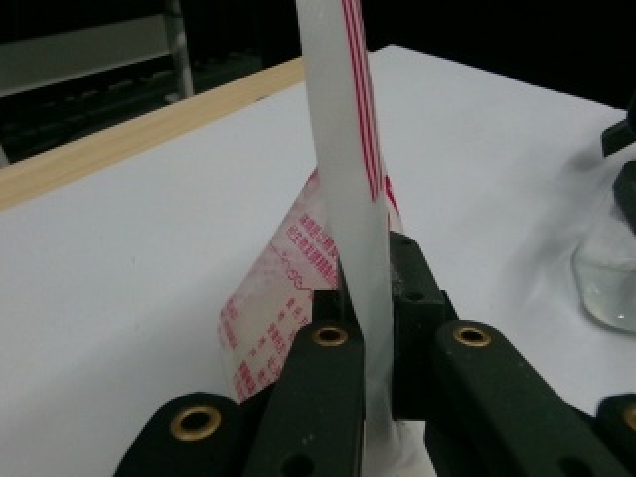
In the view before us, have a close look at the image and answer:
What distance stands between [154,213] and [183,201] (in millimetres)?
24

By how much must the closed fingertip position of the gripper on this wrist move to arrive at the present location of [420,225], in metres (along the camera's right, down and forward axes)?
(0.064, -0.016, 0.216)

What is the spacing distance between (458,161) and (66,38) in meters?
1.668

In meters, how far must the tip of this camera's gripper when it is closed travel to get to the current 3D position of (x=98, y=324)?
0.202

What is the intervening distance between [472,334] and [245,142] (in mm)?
367

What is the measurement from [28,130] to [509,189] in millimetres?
1964

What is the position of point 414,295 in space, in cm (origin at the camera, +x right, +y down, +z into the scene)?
(1.9, 1.1, 8.5)

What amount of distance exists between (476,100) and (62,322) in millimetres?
473

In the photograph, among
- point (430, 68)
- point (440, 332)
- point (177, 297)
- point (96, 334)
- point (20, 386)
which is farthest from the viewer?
point (430, 68)

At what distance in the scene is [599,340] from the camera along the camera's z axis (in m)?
0.253

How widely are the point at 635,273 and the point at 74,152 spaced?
1.533 feet

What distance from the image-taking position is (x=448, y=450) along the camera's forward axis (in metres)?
0.070

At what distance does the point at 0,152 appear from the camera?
5.189 feet

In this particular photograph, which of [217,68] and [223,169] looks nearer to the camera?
[223,169]

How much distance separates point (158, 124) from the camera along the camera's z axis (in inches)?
18.66

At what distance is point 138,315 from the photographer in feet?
0.840

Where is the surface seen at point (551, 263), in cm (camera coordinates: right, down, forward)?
(16.8, 1.8, 30.3)

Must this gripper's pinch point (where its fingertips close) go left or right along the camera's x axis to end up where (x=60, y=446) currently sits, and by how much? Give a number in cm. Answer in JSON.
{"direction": "left", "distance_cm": 13.2}

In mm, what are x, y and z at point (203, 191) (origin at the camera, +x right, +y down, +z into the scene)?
(-92, -38, 351)

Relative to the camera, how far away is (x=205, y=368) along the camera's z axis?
23.1 centimetres

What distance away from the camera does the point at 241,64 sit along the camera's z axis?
2320mm

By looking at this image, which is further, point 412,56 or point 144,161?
point 412,56

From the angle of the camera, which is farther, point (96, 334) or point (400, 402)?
point (96, 334)

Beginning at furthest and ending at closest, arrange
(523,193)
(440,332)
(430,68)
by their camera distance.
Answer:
(430,68), (523,193), (440,332)

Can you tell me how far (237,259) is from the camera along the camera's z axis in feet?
0.964

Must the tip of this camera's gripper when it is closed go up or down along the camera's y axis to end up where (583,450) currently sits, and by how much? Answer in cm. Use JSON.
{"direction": "down", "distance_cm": 1.8}

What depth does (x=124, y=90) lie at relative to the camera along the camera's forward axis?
205.8 centimetres
